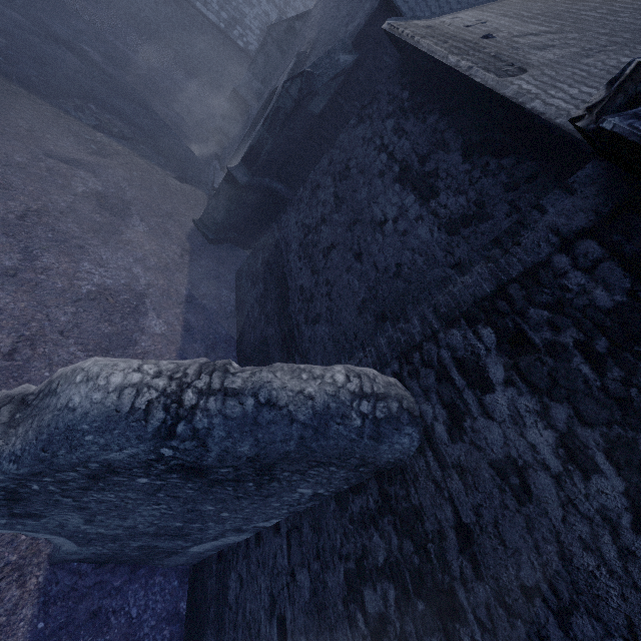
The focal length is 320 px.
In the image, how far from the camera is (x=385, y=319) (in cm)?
454

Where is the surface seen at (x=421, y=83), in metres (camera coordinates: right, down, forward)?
(1.80, -4.23, 5.73)

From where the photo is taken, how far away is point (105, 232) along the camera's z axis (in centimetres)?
783

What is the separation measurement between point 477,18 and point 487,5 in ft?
3.04

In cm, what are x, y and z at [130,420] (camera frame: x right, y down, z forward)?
(-133, 70, 224)

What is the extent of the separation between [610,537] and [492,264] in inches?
77.4

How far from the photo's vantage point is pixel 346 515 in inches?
121

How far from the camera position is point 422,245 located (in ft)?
14.5

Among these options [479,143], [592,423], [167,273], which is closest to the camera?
[592,423]

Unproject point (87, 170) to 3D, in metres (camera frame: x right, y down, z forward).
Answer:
(-6.31, -4.06, 8.69)

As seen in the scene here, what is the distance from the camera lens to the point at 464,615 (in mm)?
2098

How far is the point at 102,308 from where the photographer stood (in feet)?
21.7

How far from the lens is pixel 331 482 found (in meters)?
2.98

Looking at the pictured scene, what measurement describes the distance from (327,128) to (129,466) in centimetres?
964

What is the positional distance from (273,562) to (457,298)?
3.49m

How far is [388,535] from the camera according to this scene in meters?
2.69

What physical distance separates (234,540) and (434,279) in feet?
13.9

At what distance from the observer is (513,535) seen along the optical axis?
204 centimetres

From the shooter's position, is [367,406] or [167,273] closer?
[367,406]

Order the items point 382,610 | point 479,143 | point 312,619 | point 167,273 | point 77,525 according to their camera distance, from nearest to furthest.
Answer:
1. point 382,610
2. point 312,619
3. point 77,525
4. point 479,143
5. point 167,273

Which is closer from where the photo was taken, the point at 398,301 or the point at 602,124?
the point at 602,124

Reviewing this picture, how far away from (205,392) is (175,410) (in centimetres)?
24

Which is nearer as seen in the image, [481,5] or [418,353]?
[418,353]
